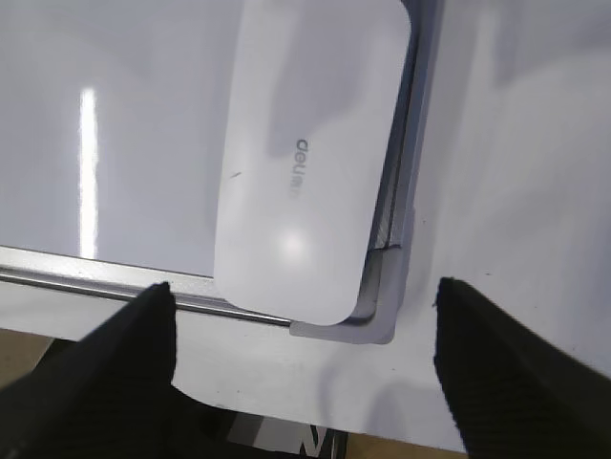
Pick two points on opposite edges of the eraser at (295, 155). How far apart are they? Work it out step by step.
True span: about 6.1 cm
Edges: (224, 147), (383, 165)
Apparent span = sqrt((383 - 224)^2 + (165 - 147)^2) = 160 px
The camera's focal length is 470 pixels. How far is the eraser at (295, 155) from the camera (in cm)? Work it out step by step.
Depth = focal length * true span / apparent span = 470 * 6.1 / 160 = 17.9 cm
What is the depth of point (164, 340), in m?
0.110
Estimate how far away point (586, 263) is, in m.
0.207
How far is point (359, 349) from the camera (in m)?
0.235
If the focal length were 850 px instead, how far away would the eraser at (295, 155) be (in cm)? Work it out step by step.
Depth = focal length * true span / apparent span = 850 * 6.1 / 160 = 32.4 cm
